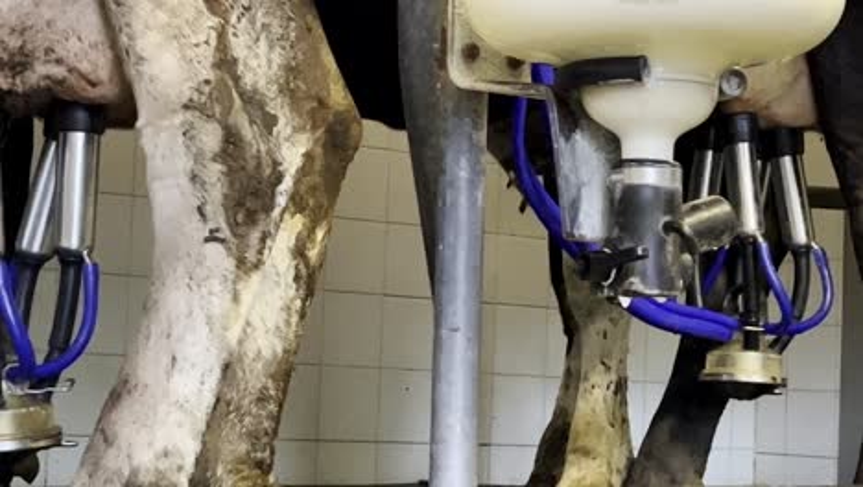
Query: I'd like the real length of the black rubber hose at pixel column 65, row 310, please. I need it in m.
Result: 0.16 metres
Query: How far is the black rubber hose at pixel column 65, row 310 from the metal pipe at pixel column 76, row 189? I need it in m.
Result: 0.15 metres
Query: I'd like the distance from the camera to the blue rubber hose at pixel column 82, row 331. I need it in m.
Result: 2.51 metres
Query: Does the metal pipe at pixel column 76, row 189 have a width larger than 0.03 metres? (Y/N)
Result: Y
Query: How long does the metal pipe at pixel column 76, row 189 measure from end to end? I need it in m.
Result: 0.14 metres
